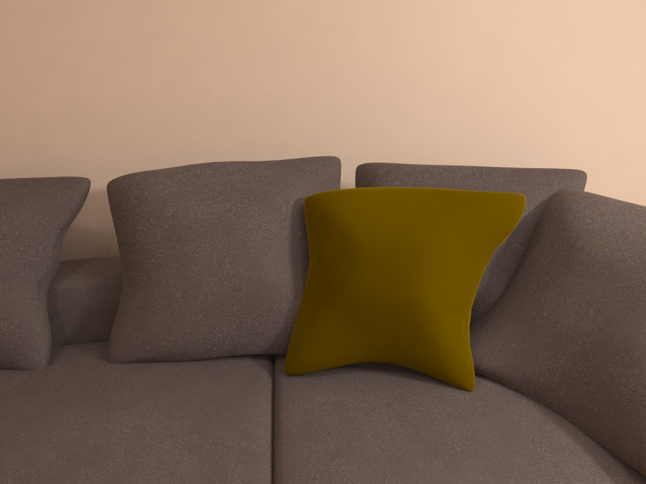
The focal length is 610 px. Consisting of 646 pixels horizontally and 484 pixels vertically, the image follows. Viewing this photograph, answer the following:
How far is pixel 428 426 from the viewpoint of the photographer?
1475mm

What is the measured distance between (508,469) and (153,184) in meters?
1.30

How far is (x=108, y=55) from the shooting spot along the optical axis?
2277 millimetres

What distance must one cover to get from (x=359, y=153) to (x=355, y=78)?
291 mm

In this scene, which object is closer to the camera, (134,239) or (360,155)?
(134,239)

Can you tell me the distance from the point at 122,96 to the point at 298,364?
1272mm

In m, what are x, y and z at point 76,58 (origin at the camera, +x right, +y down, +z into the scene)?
(-0.91, -0.68, 2.27)

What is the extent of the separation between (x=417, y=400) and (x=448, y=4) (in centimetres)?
152

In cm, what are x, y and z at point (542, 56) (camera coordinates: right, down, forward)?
(86, -73, 239)

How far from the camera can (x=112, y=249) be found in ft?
8.23

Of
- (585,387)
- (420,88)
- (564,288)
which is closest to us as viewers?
(585,387)

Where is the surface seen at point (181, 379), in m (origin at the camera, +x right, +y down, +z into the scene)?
(-0.41, 0.40, 1.78)

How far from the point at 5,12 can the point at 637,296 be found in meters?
2.24

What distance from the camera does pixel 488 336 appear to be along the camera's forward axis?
1.65 meters

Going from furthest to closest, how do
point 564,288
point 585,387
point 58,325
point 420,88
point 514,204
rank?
point 420,88 → point 58,325 → point 514,204 → point 564,288 → point 585,387

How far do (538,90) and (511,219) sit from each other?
1.02 metres

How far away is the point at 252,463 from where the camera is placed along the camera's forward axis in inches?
55.8

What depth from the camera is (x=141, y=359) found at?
1.89 m

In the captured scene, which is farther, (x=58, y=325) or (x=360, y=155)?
(x=360, y=155)

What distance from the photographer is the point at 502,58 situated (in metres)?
2.39

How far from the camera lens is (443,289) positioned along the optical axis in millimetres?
1598

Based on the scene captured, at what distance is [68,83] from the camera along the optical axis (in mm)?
2297

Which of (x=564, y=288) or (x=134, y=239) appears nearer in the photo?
(x=564, y=288)
